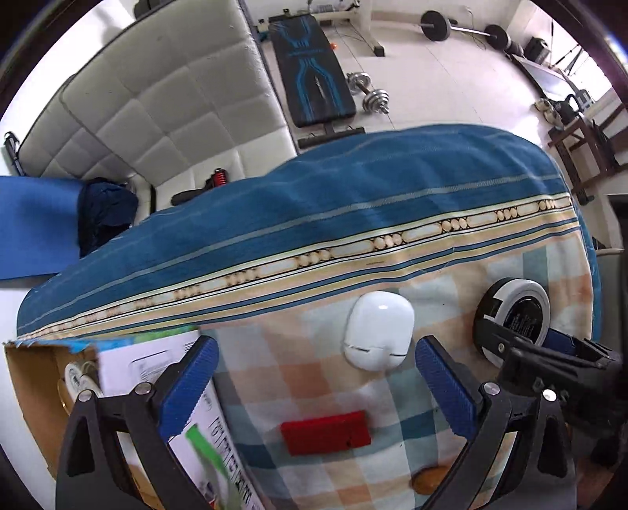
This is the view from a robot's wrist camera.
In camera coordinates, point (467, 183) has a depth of 6.0 inches.
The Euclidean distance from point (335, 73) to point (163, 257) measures 46.5 inches.
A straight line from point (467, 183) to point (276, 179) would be 5.9 inches long.
